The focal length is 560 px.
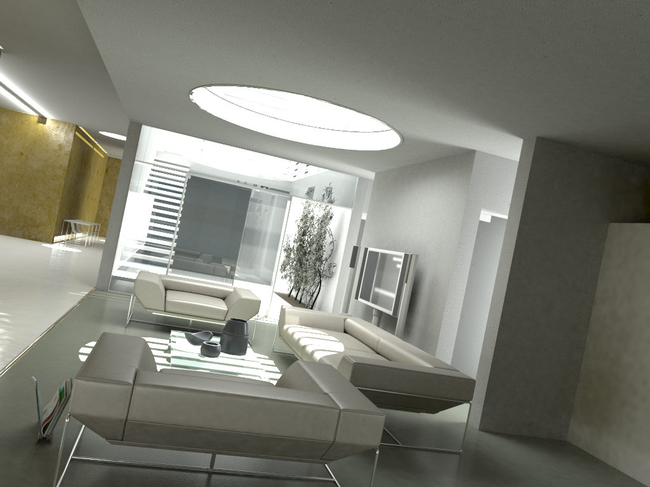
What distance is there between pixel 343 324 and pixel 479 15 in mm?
4268

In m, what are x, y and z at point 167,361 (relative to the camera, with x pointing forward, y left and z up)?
(5.26, 1.47, -1.11)

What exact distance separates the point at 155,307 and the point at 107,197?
18.1m

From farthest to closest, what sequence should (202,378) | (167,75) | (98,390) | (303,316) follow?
(303,316) > (167,75) > (202,378) > (98,390)

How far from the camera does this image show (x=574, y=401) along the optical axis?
5310mm

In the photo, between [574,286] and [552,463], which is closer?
[552,463]

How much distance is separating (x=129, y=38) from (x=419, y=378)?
11.7 ft

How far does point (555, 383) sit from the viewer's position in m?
5.25

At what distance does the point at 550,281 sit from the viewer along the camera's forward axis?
17.0ft

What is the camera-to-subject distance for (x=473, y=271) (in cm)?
634

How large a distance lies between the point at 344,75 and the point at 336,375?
2363 mm

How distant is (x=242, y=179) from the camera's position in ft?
30.8

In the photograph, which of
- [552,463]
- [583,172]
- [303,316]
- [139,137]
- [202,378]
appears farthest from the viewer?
[139,137]

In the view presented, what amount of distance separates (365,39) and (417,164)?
4.05 meters

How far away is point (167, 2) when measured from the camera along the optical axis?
3.67 meters

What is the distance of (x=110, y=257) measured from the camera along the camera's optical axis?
29.2 ft

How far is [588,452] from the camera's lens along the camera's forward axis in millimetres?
5025

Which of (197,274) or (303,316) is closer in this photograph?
(303,316)

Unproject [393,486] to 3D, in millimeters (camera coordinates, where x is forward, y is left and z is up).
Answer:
(3406, -413, -1469)

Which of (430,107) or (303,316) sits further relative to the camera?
(303,316)

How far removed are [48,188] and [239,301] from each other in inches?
426

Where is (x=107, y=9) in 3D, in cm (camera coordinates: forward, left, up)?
(403, 156, 168)

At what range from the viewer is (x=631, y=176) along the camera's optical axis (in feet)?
17.6
